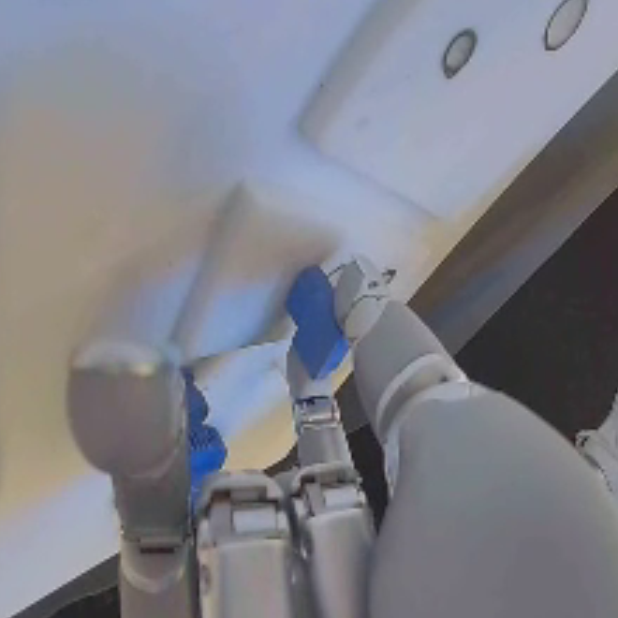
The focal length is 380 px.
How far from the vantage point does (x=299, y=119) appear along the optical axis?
0.097 metres

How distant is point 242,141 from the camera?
9.3 cm

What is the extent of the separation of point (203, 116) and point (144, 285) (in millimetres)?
40

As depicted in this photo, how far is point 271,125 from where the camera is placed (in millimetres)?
94

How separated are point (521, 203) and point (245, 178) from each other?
0.224m

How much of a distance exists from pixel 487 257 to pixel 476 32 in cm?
23.4

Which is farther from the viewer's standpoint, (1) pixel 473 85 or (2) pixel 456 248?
(2) pixel 456 248

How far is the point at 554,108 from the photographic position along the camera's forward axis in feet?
0.503

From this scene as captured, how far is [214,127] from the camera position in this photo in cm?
8.5

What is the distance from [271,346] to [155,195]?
0.097m

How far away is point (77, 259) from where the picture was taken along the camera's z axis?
0.083 m

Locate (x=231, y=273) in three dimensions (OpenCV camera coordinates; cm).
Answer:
(-2.3, -0.9, 11.5)

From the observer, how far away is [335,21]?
8.0 centimetres

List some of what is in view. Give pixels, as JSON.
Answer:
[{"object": "board", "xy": [85, 12]}]

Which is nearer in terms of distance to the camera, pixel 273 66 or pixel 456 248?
pixel 273 66

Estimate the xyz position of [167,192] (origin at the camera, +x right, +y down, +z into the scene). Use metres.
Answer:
(-0.034, -0.023, 0.090)

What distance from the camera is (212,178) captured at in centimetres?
9.5

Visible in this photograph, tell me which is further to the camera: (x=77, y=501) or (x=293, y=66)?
(x=77, y=501)
